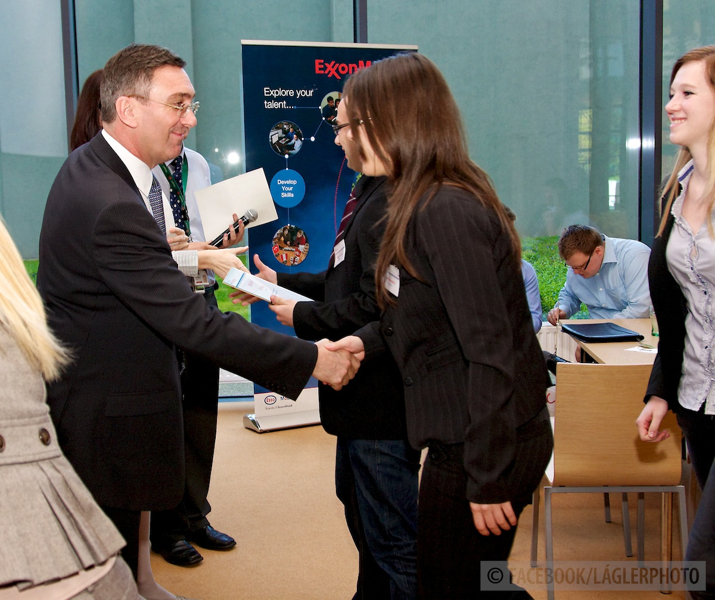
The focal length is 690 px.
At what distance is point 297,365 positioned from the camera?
196 centimetres

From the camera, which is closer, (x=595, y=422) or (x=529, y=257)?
(x=595, y=422)

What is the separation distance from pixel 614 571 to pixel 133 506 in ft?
6.97

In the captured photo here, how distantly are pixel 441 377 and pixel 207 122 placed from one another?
473cm

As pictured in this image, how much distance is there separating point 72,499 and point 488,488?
0.74 m

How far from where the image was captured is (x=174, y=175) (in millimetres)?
3328

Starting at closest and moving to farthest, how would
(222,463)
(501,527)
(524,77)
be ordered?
1. (501,527)
2. (222,463)
3. (524,77)

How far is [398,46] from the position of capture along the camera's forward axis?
4.78m

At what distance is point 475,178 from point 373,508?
0.94 m

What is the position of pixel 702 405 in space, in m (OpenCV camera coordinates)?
(0.92, 0.28, 1.85)

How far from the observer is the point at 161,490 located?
1.74 m

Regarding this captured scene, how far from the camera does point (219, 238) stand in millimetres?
2941

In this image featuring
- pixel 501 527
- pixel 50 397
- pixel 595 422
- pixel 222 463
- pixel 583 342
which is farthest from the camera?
pixel 222 463

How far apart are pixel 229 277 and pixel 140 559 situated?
1.09 meters

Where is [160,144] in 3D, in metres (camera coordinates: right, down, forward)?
(-0.58, -0.46, 2.03)

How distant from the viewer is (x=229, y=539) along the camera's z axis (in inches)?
126

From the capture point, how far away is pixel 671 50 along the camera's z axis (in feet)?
18.5

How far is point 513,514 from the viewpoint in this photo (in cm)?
138

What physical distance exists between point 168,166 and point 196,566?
184 centimetres

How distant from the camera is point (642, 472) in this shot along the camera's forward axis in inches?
100

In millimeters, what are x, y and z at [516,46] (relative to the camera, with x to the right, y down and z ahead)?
(1358, -2173, 5898)

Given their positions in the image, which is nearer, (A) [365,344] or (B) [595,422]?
(A) [365,344]
